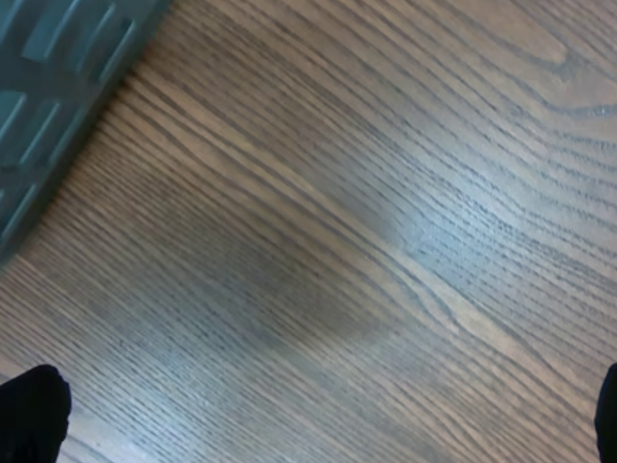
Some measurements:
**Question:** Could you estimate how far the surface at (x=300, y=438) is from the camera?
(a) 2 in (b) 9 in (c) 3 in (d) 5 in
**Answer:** b

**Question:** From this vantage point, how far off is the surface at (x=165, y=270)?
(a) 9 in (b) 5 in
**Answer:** a

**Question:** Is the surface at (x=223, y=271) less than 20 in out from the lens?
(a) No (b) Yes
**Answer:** b

